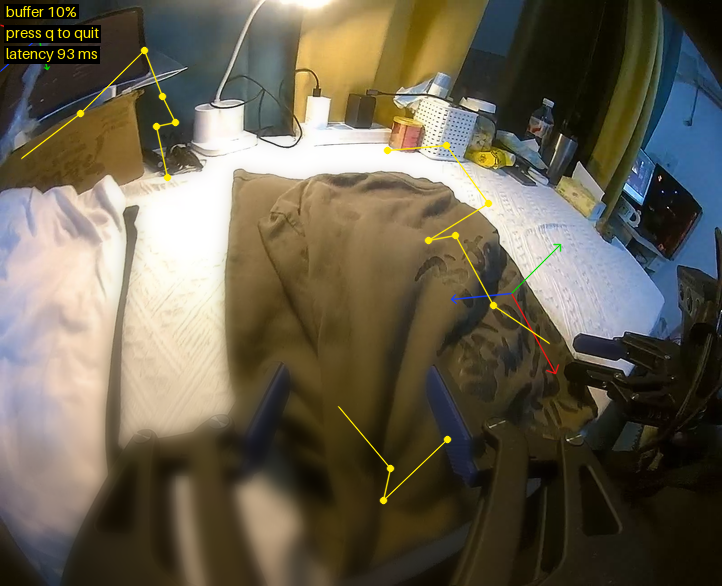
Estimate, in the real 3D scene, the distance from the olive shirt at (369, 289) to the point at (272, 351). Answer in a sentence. Measured point to point, the olive shirt at (369, 289) and the point at (272, 351) are 7.3 centimetres apart.
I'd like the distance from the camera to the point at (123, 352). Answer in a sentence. In this image, the depth of the point at (123, 352) is roughly 13.5 centimetres.
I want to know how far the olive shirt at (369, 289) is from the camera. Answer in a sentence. From where the picture was taken, the olive shirt at (369, 289) is about 18.0 centimetres away.
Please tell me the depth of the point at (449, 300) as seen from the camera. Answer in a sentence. The distance between the lens and the point at (449, 300) is 18.3 centimetres.
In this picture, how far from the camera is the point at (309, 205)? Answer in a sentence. The camera is separated from the point at (309, 205) by 23.2 centimetres.
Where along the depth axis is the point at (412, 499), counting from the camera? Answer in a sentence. Along the camera's viewing axis, the point at (412, 499) is 10.4 centimetres out.
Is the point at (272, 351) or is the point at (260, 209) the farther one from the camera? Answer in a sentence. Comparing the point at (260, 209) and the point at (272, 351), the more distant object is the point at (260, 209).
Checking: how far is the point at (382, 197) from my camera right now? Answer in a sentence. Looking through the camera, the point at (382, 197) is about 28.0 centimetres away.
